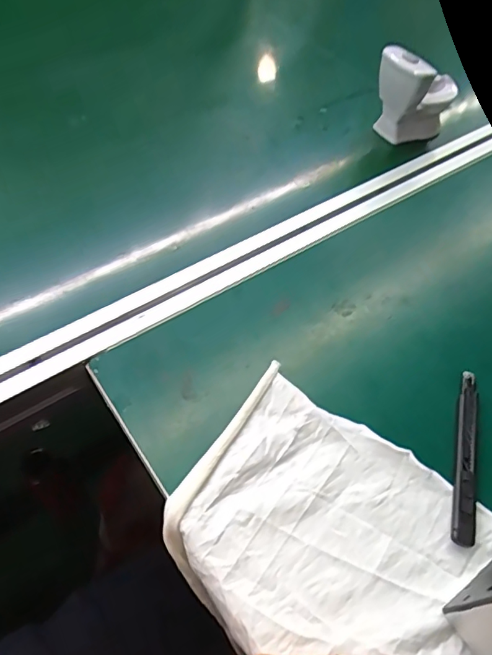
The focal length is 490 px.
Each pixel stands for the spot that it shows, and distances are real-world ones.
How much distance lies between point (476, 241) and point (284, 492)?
4.752 ft

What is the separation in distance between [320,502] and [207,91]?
68.6 cm

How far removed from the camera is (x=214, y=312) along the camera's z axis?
1.040 metres

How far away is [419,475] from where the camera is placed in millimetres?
358

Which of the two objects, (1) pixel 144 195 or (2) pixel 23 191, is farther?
(1) pixel 144 195

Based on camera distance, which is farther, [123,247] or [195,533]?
[123,247]

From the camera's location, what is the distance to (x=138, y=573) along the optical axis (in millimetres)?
511

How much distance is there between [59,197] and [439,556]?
0.827 m

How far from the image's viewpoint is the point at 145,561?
516 mm

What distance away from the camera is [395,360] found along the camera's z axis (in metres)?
1.664

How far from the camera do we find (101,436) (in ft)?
2.792

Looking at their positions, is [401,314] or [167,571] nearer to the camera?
[167,571]

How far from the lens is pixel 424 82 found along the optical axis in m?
0.537

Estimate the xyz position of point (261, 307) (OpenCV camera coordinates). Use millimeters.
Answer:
(36, -46, 1156)

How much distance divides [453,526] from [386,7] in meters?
1.338

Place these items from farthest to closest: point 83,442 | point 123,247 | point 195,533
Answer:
point 123,247 → point 83,442 → point 195,533

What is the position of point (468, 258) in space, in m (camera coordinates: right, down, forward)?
(0.714, -0.221, 1.565)

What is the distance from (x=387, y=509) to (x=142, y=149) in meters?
0.683

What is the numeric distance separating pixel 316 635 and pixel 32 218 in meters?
0.871

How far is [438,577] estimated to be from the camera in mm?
320

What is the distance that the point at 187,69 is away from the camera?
0.789 metres

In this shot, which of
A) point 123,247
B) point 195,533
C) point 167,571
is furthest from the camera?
point 123,247

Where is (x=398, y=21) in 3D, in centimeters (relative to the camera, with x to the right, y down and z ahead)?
(39.0, -78.4, 125.2)
